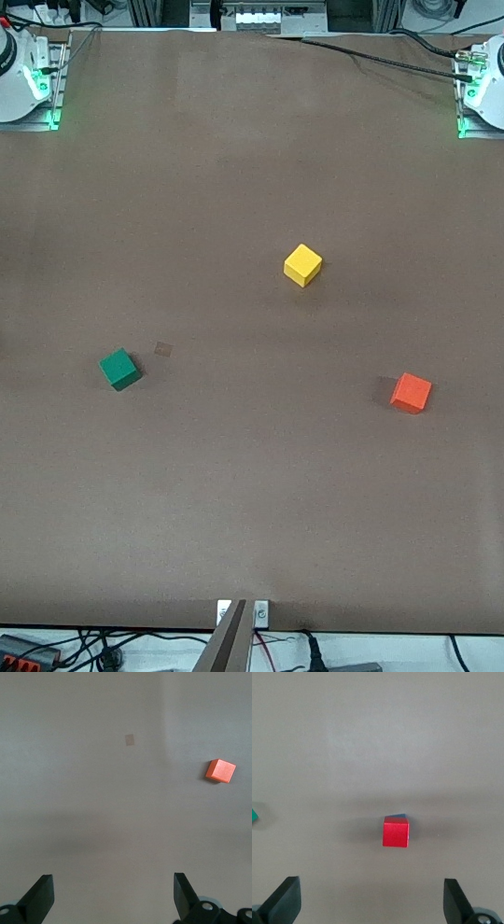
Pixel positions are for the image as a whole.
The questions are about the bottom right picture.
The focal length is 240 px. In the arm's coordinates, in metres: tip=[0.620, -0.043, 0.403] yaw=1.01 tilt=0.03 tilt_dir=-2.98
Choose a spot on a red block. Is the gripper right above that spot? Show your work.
Red block: at (395, 833)
Where the gripper would land: (387, 804)
Offset right in the image: about 0.017 m
Offset up in the image: about -0.045 m
Image right, in the arm's axes = (cos(yaw), sin(yaw)) = (cos(1.01), sin(1.01)) = (0.532, 0.847)
Image up, in the arm's axes = (-sin(yaw), cos(yaw)) = (-0.847, 0.532)
Move = offset right * image right + offset up * image up = 0.017 * (0.532, 0.847) + (-0.045) * (-0.847, 0.532) = (0.047, -0.010) m
Goal = tip + move = (0.620, -0.043) + (0.047, -0.010) = (0.667, -0.053) m
Length of the move = sqrt(0.047^2 + (-0.010)^2) = 0.048 m
Lined up (within 0.02 m)? 0.048 >= 0.02, so no
